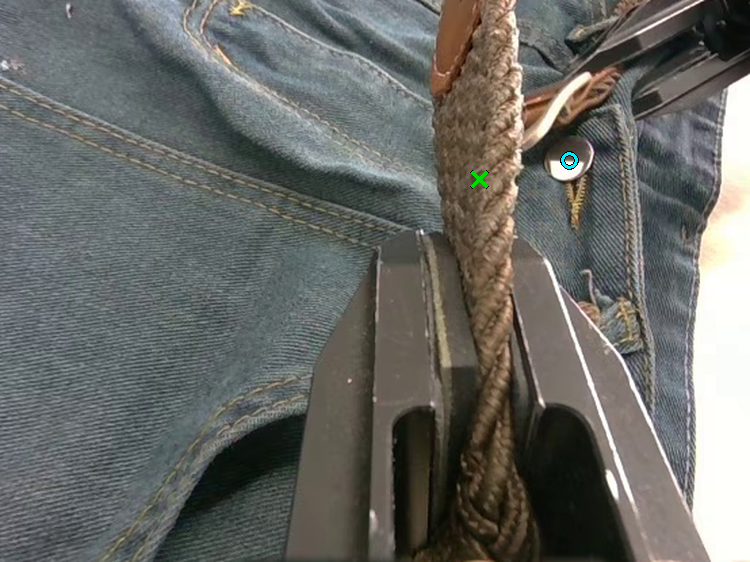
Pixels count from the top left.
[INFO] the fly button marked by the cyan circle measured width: 1.8 cm
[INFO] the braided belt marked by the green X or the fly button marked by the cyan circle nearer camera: the braided belt
